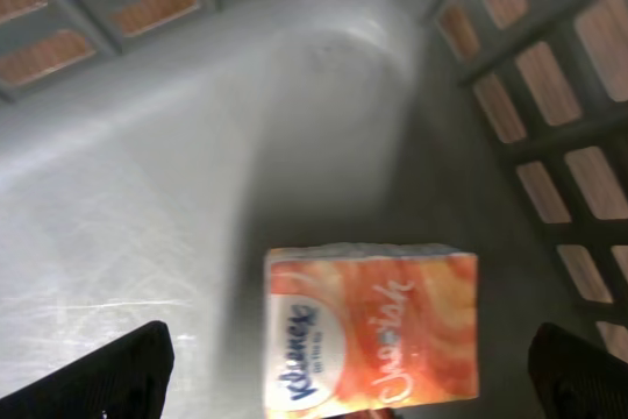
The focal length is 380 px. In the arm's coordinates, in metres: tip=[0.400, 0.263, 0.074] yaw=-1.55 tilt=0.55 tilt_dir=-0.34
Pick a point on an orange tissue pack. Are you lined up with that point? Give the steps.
Orange tissue pack: pixel (370, 332)
Where the gripper would land: (328, 321)
Error right in the picture ≈ 0.014 m
Error up in the picture ≈ -0.004 m
Picture right, in the arm's axes = (cos(yaw), sin(yaw)) = (cos(-1.55), sin(-1.55)) = (0.021, -1.000)
Picture up, in the arm's axes = (-sin(yaw), cos(yaw)) = (1.000, 0.021)
Move = error right · picture right + error up · picture up = 0.014 · (0.021, -1.000) + (-0.004) · (1.000, 0.021) = (-0.004, -0.014) m
New position = tip + move = (0.400, 0.263) + (-0.004, -0.014) = (0.396, 0.249) m
Length of the move = √((-0.004)² + (-0.014)²) = 0.015 m
Lined up (within 0.02 m)? 0.015 < 0.02, so yes
